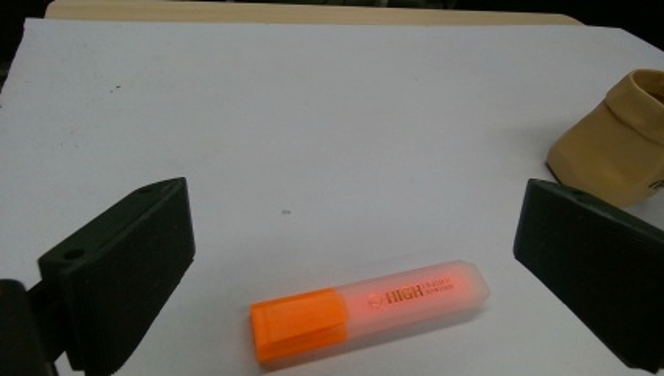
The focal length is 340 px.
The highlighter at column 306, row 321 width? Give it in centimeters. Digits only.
2.4
